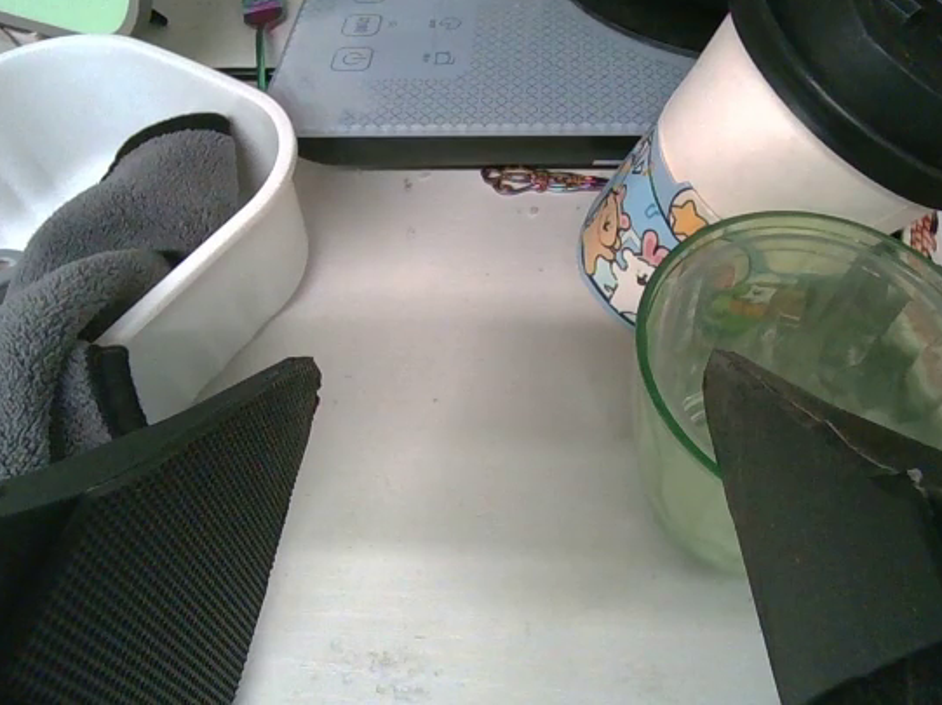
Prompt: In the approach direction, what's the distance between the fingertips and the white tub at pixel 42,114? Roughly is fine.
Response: 17 centimeters along the approach axis.

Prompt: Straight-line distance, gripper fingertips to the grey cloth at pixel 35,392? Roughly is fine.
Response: The grey cloth at pixel 35,392 is 11 centimeters away.

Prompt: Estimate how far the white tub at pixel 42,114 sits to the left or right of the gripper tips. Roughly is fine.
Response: 20 centimeters left, approximately.

